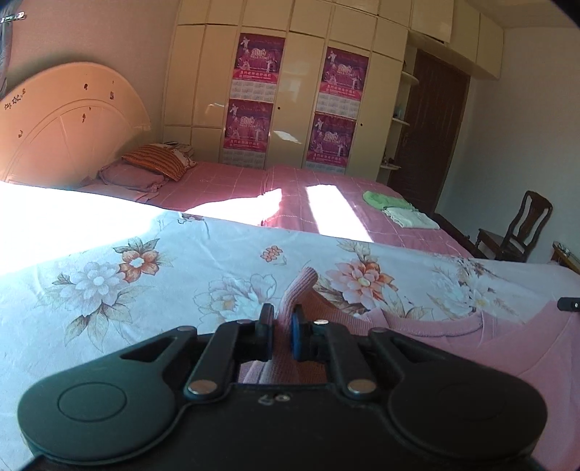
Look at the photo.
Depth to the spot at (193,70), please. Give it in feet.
6.2 feet
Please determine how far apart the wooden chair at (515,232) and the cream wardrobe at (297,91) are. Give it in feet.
8.2 feet
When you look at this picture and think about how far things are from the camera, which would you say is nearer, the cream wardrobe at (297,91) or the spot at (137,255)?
the spot at (137,255)
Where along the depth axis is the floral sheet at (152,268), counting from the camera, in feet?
1.0 feet
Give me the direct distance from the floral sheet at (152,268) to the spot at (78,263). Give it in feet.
0.3 feet
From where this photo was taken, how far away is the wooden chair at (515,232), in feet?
6.4 feet
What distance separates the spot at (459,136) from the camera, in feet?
9.0 feet
